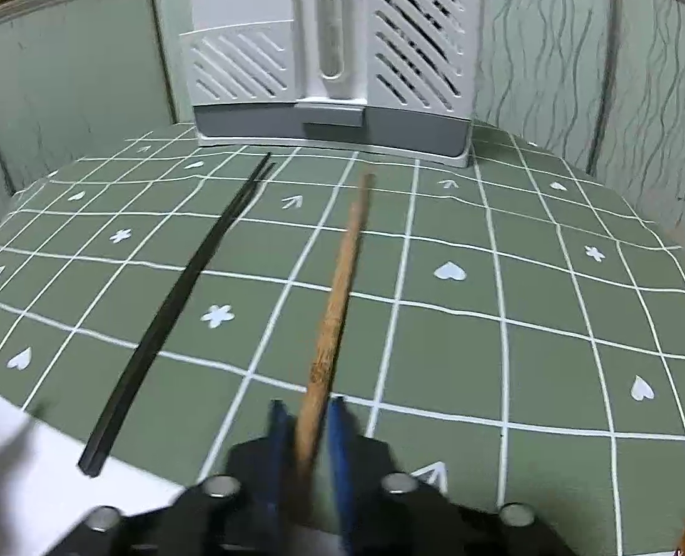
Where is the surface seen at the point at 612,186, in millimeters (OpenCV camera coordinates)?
(432, -158, 490)

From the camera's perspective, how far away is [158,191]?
0.257 meters

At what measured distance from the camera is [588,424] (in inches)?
4.64

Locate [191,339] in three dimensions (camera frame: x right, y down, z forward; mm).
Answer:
(-62, 25, 149)

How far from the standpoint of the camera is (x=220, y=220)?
0.210 meters

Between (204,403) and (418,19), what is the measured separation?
0.872ft

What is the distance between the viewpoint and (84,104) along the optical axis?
1.986 ft

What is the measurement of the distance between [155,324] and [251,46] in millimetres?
231

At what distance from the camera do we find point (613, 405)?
12.3 centimetres

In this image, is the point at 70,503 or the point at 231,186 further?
the point at 231,186

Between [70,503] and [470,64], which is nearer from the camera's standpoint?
[70,503]

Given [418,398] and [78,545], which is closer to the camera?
[78,545]

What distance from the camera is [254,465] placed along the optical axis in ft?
0.275

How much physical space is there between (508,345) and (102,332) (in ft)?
0.592

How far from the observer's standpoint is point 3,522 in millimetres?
76

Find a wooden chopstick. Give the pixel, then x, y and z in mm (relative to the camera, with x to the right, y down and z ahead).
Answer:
(336, 303), at (-2, 11, 159)

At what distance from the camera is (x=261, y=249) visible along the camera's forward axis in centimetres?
19.5

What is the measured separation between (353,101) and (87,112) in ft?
2.190
